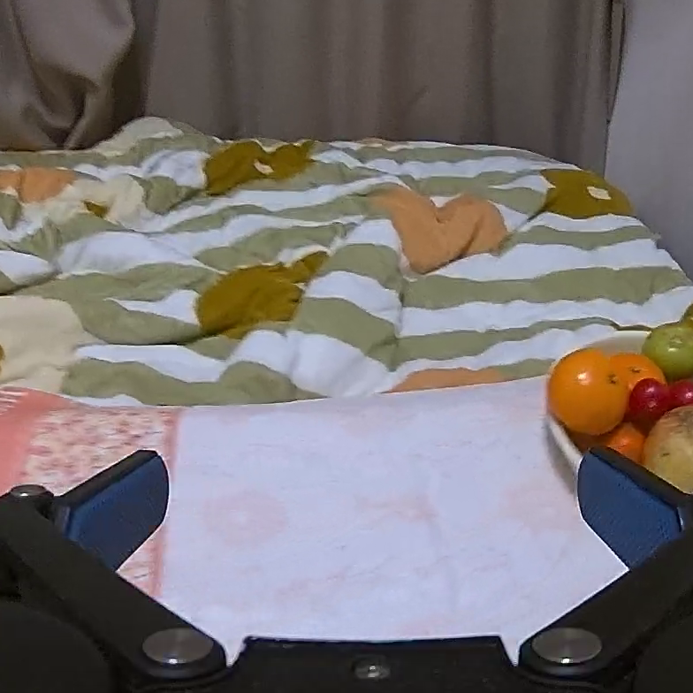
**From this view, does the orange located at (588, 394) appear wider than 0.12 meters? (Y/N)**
N.

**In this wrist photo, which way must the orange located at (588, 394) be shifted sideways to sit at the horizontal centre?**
Left.

